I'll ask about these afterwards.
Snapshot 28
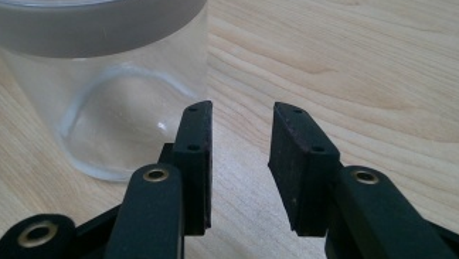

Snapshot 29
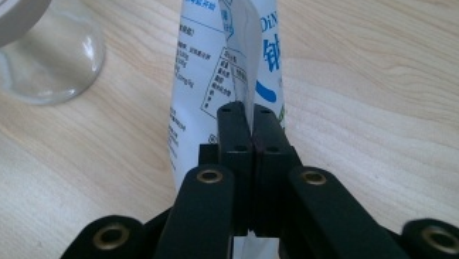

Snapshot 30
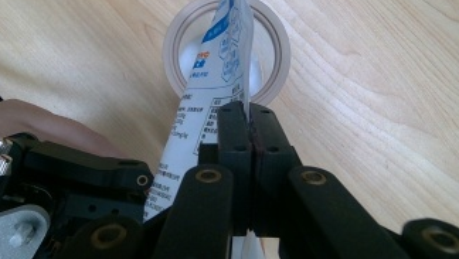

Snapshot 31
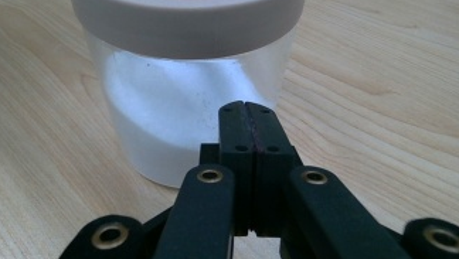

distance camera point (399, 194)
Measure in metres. around 0.150 meters
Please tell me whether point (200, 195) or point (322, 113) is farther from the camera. point (322, 113)
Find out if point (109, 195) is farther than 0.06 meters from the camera yes
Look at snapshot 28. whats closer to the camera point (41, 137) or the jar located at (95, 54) the jar located at (95, 54)
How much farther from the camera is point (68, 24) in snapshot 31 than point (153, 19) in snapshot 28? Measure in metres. 0.139 meters
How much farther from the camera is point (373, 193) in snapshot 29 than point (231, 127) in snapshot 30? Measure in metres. 0.112 meters
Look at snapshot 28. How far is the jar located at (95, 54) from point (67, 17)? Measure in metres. around 0.012 meters
